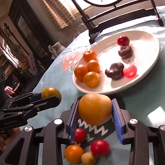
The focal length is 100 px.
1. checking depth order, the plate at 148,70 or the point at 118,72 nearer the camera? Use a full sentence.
From the camera's viewpoint, the closer of the plate at 148,70 and the point at 118,72 is the plate at 148,70.
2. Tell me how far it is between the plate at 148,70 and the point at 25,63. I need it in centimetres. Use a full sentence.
distance from the plate at 148,70 to the point at 25,63 is roughly 302.7 centimetres
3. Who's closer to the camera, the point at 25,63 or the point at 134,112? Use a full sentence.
In the comparison between the point at 25,63 and the point at 134,112, the closer to the camera is the point at 134,112.
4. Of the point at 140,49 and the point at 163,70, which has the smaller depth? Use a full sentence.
In the comparison between the point at 140,49 and the point at 163,70, the closer to the camera is the point at 163,70.
